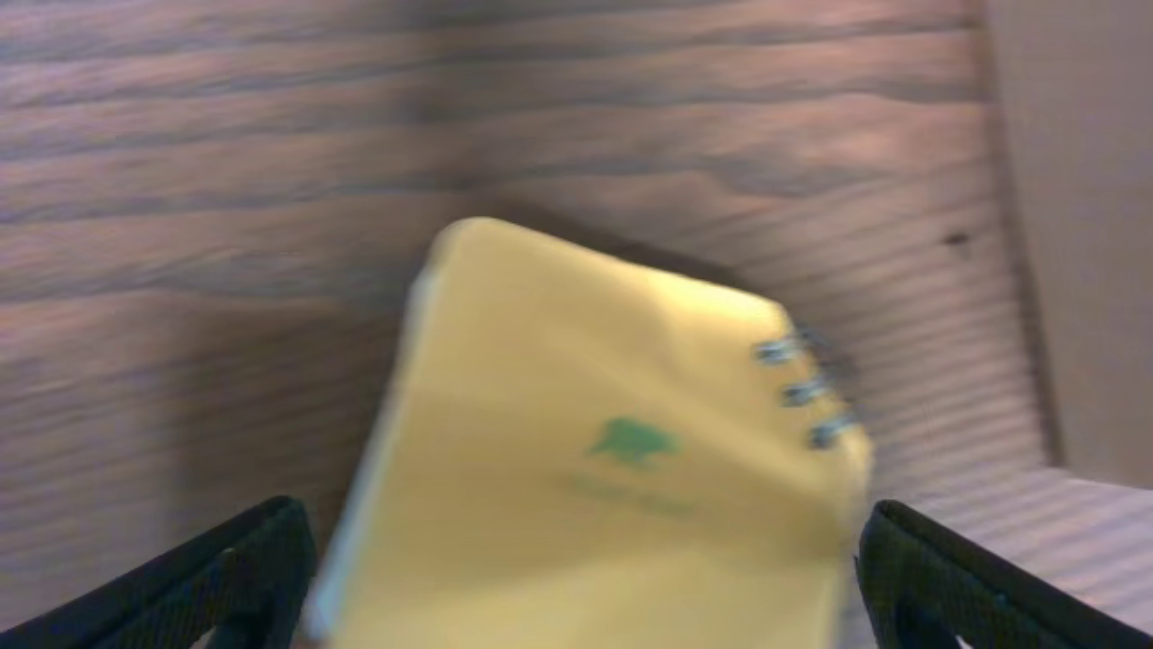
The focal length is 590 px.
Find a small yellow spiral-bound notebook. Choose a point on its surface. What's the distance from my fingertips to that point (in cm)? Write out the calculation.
Where the fingertips would meet: pixel (574, 532), depth ≈ 9.5 cm
Small yellow spiral-bound notebook: pixel (606, 502), depth ≈ 10.7 cm
Forward = object depth - fingertip depth = 10.7 - 9.5 = 1.2 cm
Right of the fingertips ≈ 0.6 cm
Down from the fingertips ≈ -0.1 cm
Straight-line distance = √(forward² + right² + down²) = √(1.2² + 0.6² + (-0.1)²) = 1.3 cm
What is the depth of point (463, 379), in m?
0.109
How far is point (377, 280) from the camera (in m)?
0.115
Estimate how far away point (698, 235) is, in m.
0.122
